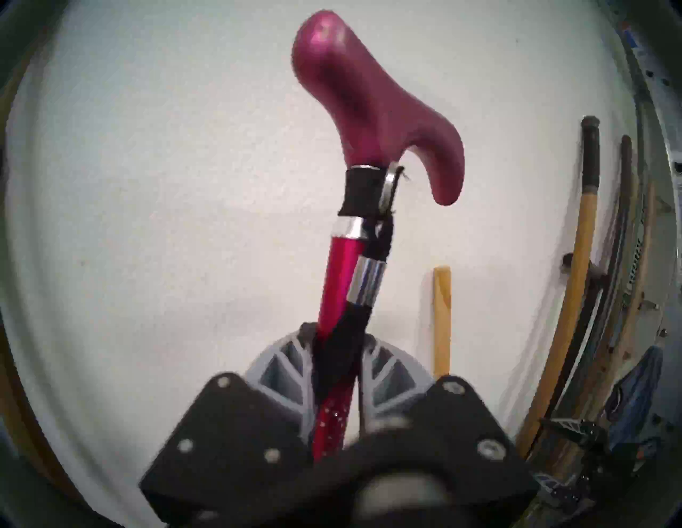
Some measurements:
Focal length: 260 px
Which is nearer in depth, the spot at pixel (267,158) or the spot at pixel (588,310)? The spot at pixel (267,158).
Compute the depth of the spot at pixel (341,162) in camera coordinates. Roughly 0.267m.
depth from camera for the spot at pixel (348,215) Roughly 0.090m.
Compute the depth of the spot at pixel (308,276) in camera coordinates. Roughly 0.278m.
